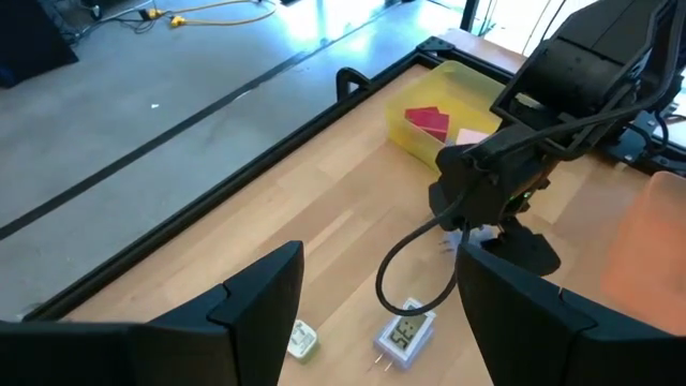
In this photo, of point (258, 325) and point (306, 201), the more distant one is point (306, 201).
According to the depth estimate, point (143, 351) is 1.5 inches from the camera.
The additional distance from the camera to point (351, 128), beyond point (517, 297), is 21.4 inches.
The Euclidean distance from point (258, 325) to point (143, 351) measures 1.3 inches.
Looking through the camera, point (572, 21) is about 10.5 inches away.
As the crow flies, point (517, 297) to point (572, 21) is 11.2 inches.
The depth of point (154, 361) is 1.5 inches.
